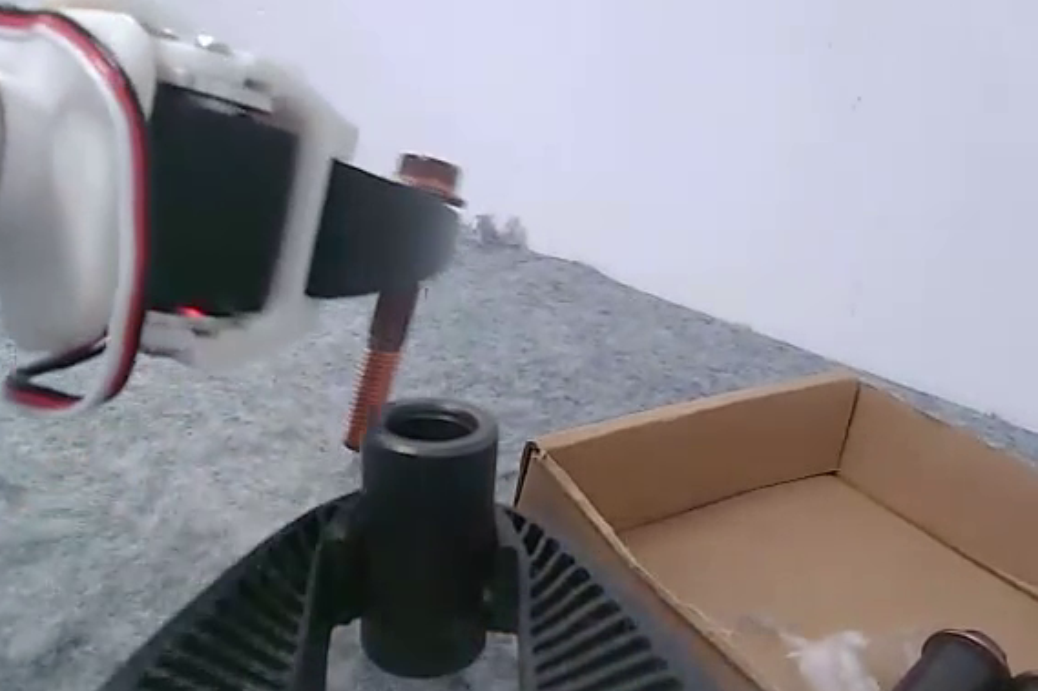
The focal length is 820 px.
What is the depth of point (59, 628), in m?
0.204
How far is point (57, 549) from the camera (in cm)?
23.1
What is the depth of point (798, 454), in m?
0.317
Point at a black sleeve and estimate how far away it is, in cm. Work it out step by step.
Pixel: (427, 458)
Opposite edges: (425, 398), (425, 677)
Size in the image = 677 - 398 = 279 px
Physical size ~ 4.0 cm
Depth = focal length * physical size / size in the image = 820 * 4.0 / 279 = 11.8 cm
